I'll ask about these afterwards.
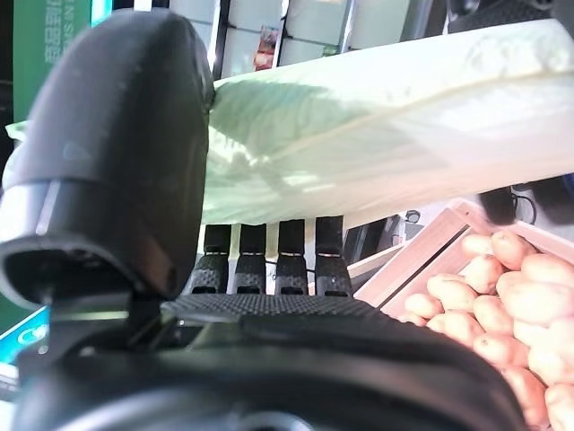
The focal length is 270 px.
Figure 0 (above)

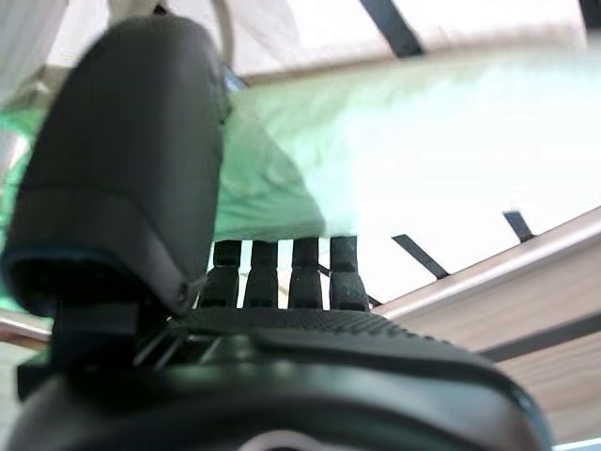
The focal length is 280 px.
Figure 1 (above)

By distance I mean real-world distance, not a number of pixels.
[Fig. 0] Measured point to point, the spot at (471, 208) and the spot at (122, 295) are 69 centimetres apart.
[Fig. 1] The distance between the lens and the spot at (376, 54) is 15 centimetres.
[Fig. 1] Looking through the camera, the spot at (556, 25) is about 14 centimetres away.
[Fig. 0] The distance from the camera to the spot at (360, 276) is 69 centimetres.
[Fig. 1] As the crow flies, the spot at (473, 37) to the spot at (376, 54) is 5 centimetres.
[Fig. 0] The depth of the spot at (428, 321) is 57 centimetres.
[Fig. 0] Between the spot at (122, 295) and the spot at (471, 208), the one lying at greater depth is the spot at (471, 208).
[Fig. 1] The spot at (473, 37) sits 15 centimetres from the camera.
